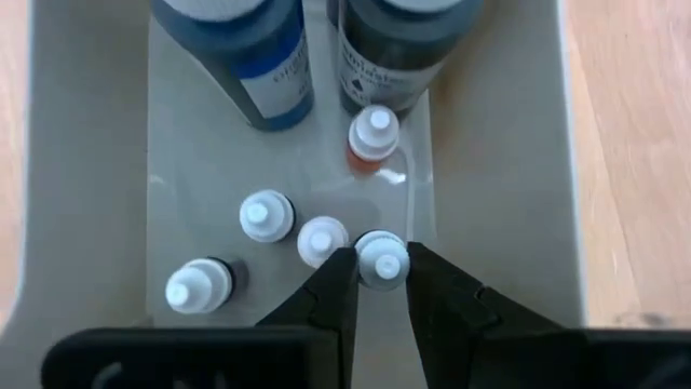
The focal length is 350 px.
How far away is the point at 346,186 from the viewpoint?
0.504 feet

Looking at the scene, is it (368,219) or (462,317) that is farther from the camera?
(368,219)

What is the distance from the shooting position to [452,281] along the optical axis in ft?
0.255

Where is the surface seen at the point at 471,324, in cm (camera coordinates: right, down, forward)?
(2.2, 2.2, 6.1)

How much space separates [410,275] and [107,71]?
0.421 feet

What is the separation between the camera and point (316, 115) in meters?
0.155

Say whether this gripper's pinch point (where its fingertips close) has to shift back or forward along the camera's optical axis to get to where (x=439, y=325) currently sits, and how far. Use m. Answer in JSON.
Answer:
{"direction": "back", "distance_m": 0.034}

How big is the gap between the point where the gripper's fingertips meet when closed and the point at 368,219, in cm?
4.5

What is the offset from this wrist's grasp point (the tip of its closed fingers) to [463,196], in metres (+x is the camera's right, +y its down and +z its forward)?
(0.032, -0.019, 0.020)

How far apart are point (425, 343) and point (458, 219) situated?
0.201ft

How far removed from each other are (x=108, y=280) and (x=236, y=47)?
0.098 m

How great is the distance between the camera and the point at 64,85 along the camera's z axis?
108 millimetres

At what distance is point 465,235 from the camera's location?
5.07 inches

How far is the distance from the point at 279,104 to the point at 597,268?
15.5 centimetres

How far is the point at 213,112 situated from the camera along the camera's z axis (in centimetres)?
15.3

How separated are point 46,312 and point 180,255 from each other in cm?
5.4

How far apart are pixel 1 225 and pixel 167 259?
7.2cm

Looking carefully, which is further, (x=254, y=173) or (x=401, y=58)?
(x=254, y=173)

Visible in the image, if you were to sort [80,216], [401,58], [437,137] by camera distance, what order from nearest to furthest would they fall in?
1. [401,58]
2. [80,216]
3. [437,137]

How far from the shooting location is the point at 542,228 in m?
0.089

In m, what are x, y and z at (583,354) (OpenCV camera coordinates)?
(0.025, 0.017, 0.036)

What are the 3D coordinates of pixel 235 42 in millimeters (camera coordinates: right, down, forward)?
(-24, -33, 76)

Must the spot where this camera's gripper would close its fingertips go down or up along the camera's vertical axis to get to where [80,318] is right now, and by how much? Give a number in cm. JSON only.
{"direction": "down", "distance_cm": 2.0}

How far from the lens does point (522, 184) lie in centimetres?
9.7

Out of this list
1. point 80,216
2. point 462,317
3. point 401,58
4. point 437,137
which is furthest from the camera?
point 437,137

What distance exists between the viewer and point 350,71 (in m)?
0.111
